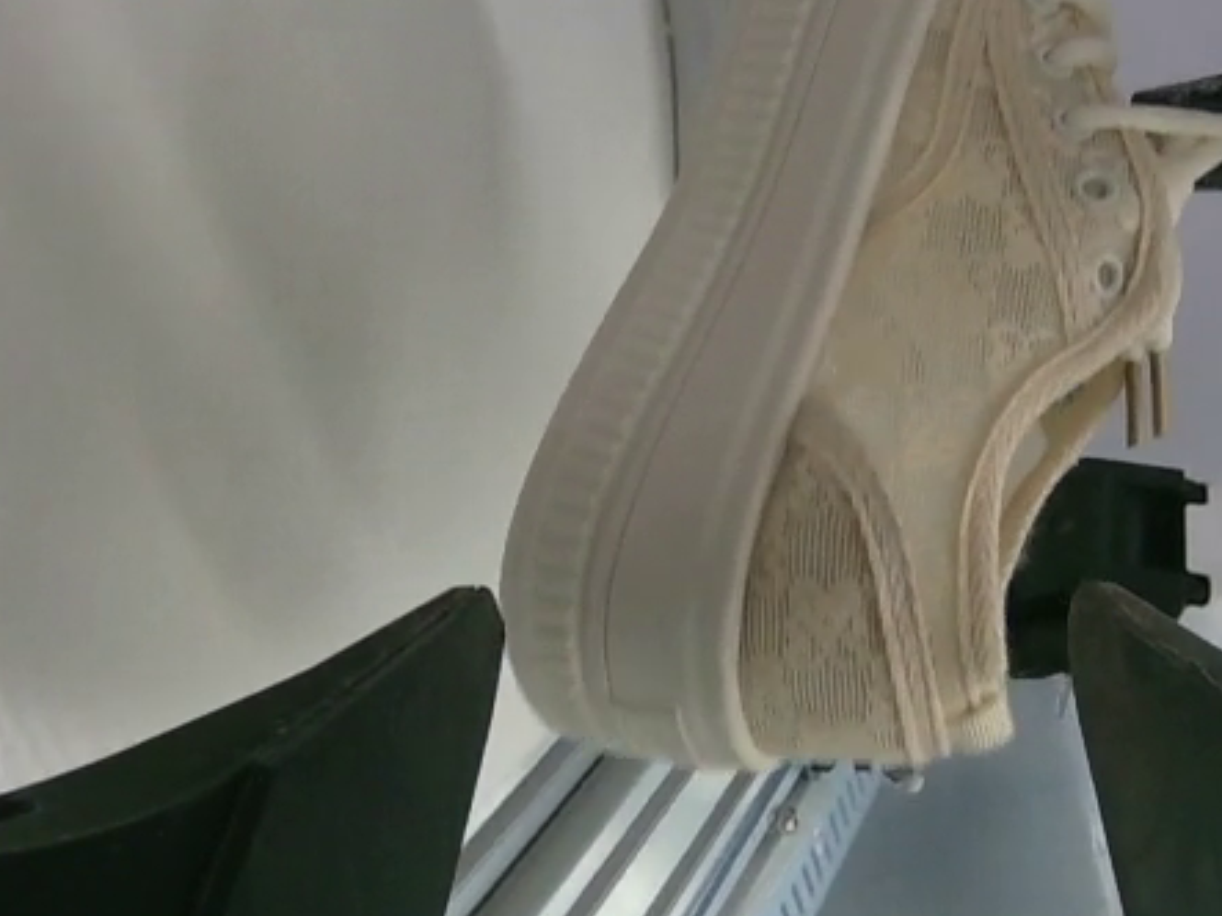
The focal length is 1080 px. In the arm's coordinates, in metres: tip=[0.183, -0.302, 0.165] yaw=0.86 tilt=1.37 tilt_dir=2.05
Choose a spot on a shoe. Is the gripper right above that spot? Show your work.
Shoe: at (903, 285)
Going straight down, the gripper lands at: (147, 662)
Gap right in the image: about 0.032 m
Gap up in the image: about 0.061 m
Image right, in the arm's axes = (cos(yaw), sin(yaw)) = (cos(0.86), sin(0.86)) = (0.652, 0.758)
Image up, in the arm's axes = (-sin(yaw), cos(yaw)) = (-0.758, 0.652)
Move = gap right * image right + gap up * image up = 0.032 * (0.652, 0.758) + 0.061 * (-0.758, 0.652) = (-0.025, 0.064) m
Target = tip + move = (0.183, -0.302) + (-0.025, 0.064) = (0.158, -0.238) m
Length of the move = sqrt((-0.025)^2 + 0.064^2) = 0.069 m
Lined up (within 0.02 m)? 0.069 >= 0.02, so no
